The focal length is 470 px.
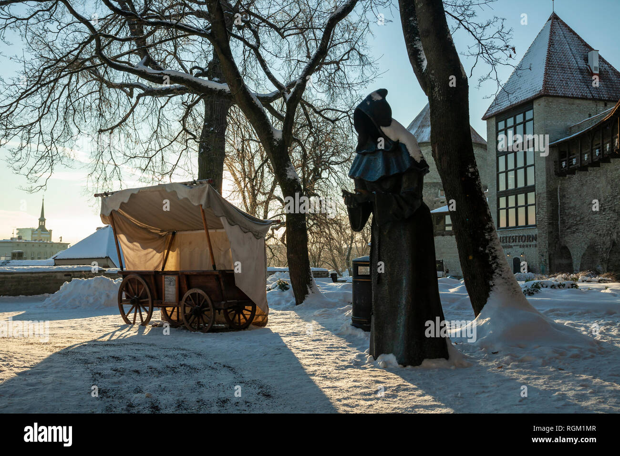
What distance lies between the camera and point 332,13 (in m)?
13.7

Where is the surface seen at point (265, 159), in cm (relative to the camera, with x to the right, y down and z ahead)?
(-197, -307, 2112)

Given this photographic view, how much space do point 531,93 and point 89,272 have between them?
30.5 m

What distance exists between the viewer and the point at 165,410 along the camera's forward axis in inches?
159

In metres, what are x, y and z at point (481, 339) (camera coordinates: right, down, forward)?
(2.52, 1.64, 6.95)

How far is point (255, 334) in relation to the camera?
8.88m

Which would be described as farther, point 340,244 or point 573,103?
point 573,103

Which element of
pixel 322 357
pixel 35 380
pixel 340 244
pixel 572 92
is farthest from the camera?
pixel 572 92

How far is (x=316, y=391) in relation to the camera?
4.73 m

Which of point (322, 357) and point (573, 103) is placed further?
point (573, 103)

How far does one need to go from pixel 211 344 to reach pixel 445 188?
15.4 ft

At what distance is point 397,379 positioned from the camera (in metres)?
5.27

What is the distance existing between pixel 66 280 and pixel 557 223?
98.6 feet

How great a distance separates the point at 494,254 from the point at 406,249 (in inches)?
95.2

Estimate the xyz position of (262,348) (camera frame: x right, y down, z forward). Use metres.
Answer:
(-0.73, 1.84, 7.21)

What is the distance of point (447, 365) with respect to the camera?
585 cm

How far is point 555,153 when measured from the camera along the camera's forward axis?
107ft

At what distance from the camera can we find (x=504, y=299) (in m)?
7.35

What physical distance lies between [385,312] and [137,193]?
573 cm

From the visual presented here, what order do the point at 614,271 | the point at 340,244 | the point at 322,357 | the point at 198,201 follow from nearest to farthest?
the point at 322,357 < the point at 198,201 < the point at 340,244 < the point at 614,271

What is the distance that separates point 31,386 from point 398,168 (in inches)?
186

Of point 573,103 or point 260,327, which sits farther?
point 573,103

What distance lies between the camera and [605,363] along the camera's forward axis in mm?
5762
